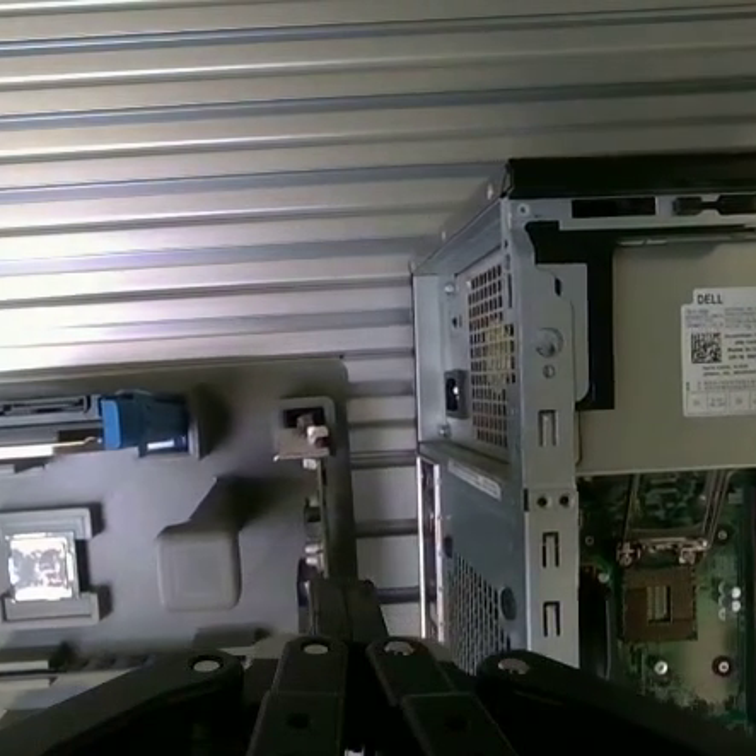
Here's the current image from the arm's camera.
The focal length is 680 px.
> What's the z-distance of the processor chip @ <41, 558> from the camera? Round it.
14 in
